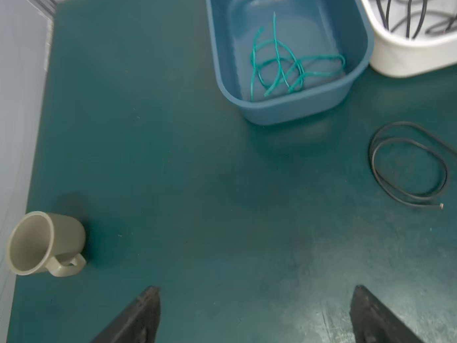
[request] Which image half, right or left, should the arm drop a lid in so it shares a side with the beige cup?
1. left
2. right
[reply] 1.
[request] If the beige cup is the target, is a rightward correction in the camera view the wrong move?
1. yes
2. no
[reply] 1.
